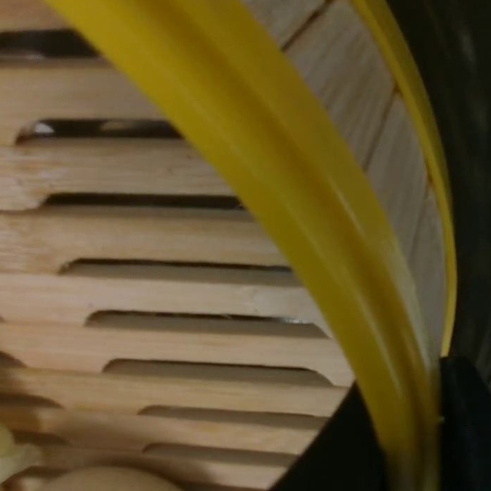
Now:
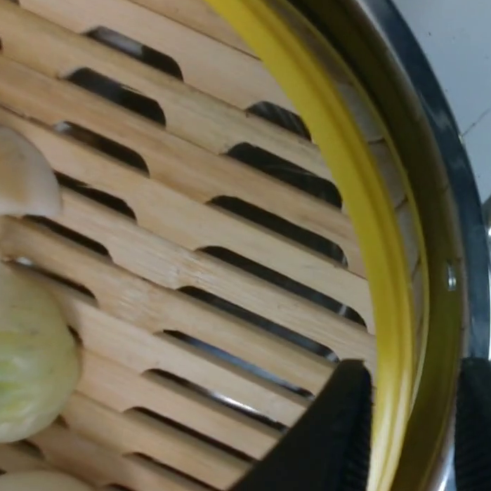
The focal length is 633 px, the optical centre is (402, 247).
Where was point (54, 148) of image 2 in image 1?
out of view
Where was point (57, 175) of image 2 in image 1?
out of view
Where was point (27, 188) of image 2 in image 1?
out of view
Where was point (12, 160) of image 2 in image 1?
out of view
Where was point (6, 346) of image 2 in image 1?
out of view
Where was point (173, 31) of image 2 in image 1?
out of view
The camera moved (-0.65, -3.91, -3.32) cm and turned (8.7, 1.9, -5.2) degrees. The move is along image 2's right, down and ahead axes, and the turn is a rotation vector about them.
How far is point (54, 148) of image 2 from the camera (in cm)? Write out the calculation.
In image 1: out of view, so can't triangulate
Depth ≈ 18.3 cm
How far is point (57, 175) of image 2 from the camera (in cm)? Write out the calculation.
In image 1: out of view, so can't triangulate
Depth ≈ 18.7 cm
